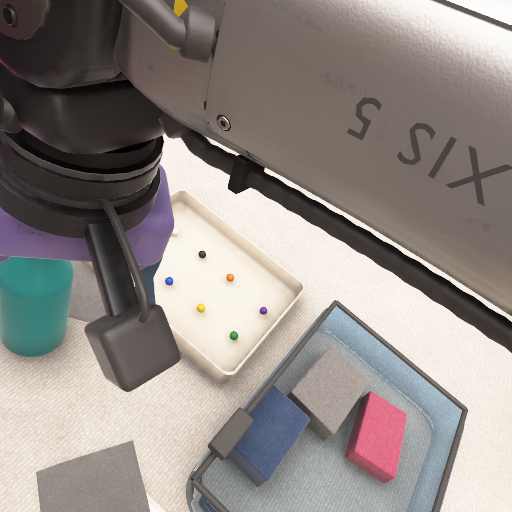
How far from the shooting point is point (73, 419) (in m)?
0.39

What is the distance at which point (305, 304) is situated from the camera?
583mm

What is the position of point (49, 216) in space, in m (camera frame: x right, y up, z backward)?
(-0.076, 0.015, -0.161)

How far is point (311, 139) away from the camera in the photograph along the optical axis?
3.56 inches

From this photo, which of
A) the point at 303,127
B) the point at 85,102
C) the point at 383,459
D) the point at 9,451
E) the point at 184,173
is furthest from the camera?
the point at 184,173

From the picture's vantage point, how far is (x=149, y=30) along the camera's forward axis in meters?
0.10

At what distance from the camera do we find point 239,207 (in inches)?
26.08

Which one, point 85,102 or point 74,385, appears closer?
point 85,102

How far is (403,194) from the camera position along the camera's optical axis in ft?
0.28

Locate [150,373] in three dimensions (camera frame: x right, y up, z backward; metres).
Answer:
(-0.037, -0.041, -0.151)

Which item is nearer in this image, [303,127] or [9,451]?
[303,127]

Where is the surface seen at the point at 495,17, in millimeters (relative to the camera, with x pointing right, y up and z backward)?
(38, 38, -70)

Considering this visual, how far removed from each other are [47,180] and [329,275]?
1.712 ft

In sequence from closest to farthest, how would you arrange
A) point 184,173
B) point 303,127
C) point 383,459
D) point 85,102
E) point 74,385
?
point 303,127, point 85,102, point 74,385, point 383,459, point 184,173

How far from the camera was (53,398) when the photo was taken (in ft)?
1.29

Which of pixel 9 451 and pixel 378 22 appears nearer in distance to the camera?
pixel 378 22

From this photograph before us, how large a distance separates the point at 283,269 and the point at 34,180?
1.427 feet

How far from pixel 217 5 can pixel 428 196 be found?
58 mm

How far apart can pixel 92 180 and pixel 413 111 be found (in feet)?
0.39

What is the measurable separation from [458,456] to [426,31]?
564 mm

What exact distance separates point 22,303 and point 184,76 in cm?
30.2

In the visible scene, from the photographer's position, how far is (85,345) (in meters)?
0.43

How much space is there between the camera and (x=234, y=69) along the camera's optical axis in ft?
0.31
